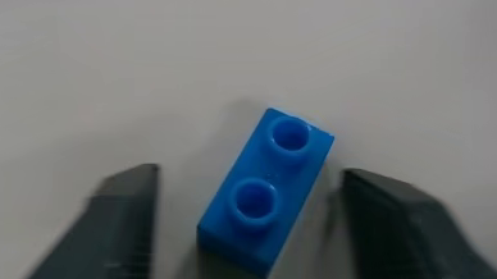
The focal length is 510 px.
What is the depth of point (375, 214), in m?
0.090
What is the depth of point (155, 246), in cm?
9.7
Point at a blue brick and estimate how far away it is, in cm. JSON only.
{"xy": [246, 224], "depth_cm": 8.8}
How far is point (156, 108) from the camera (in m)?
0.112
